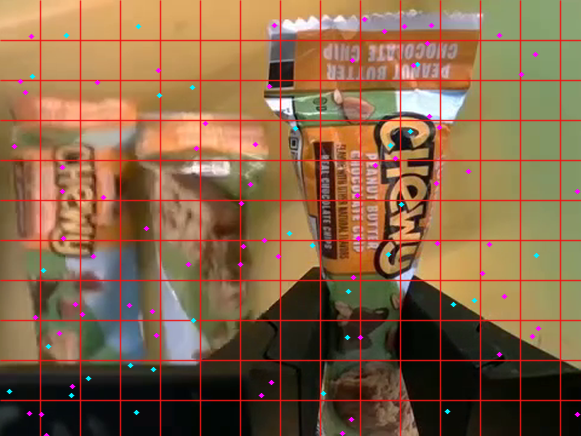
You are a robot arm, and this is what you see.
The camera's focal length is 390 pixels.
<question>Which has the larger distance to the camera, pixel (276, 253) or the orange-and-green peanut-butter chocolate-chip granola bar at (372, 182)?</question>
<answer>The farther one is pixel (276, 253).</answer>
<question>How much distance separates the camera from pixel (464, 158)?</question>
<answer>Somewhere near 15.2 centimeters.</answer>
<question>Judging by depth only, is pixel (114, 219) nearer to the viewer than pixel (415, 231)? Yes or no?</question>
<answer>No</answer>
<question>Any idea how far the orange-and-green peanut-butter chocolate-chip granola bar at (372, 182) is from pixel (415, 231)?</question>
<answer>~1.4 centimeters</answer>
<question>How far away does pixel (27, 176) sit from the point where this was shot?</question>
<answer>It's 12.6 centimeters away.</answer>
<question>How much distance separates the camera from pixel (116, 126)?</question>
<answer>I'd say 13.0 centimeters.</answer>
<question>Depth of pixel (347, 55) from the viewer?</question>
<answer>I'd say 7.0 centimeters.</answer>
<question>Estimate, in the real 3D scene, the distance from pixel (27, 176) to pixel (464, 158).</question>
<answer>Best guess: 15.2 centimeters.</answer>
